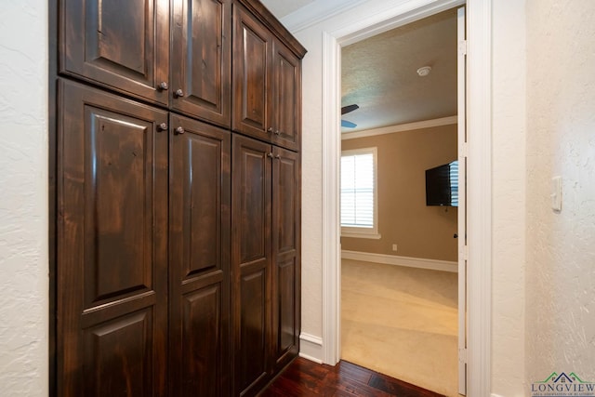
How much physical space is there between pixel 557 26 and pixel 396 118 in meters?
3.68

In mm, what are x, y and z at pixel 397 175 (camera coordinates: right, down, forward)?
(1929, -449, 4938)

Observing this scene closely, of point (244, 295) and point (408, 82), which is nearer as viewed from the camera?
point (244, 295)

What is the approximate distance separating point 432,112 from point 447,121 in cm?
50

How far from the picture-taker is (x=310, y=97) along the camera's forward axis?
204 cm

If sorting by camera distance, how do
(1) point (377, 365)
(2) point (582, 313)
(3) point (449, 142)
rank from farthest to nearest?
1. (3) point (449, 142)
2. (1) point (377, 365)
3. (2) point (582, 313)

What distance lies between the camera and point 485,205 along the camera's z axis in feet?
4.84

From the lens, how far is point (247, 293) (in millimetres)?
1514

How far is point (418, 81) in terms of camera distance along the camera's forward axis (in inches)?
121

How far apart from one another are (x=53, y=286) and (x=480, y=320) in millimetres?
1987

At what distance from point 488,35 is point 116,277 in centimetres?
220

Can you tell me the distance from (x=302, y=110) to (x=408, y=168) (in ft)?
11.3

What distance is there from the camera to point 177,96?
1124 mm

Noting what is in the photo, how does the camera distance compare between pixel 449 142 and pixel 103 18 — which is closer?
pixel 103 18

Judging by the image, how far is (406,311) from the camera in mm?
2873

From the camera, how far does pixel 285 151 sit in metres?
1.86

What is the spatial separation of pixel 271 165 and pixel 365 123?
11.8 feet

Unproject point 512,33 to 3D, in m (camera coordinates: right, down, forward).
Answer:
(1.20, -0.92, 1.42)

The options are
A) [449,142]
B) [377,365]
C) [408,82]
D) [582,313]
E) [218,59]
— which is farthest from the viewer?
[449,142]

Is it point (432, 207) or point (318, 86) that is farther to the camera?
point (432, 207)

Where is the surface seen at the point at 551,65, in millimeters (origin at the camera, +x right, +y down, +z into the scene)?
(1043, -545, 1049)

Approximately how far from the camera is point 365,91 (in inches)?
133

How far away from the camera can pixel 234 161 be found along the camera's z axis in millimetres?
1408
